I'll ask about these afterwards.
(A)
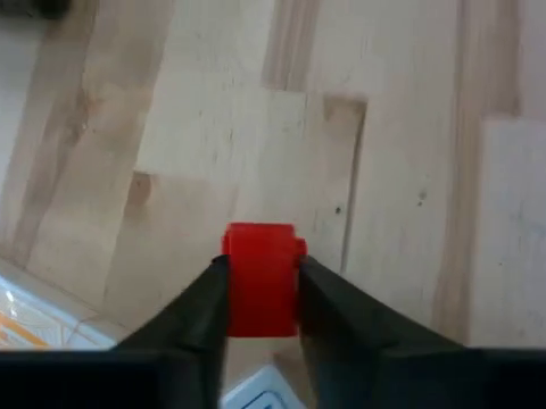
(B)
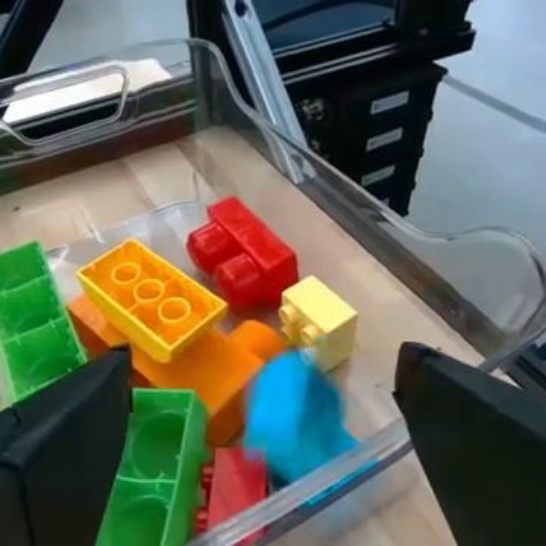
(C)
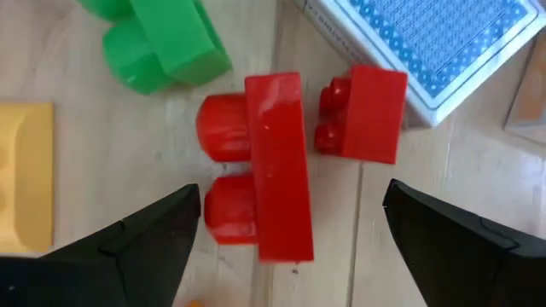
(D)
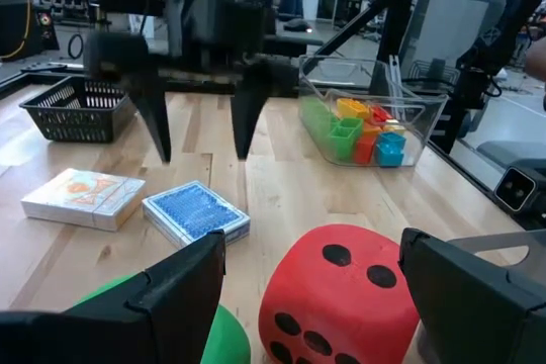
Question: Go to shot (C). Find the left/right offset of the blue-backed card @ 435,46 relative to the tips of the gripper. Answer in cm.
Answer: Right 5.2 centimetres

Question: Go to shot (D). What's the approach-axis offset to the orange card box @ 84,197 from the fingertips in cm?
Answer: About 19.6 centimetres

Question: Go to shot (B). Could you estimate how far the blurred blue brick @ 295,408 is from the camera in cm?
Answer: About 17.8 centimetres

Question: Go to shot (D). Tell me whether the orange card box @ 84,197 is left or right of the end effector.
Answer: Left

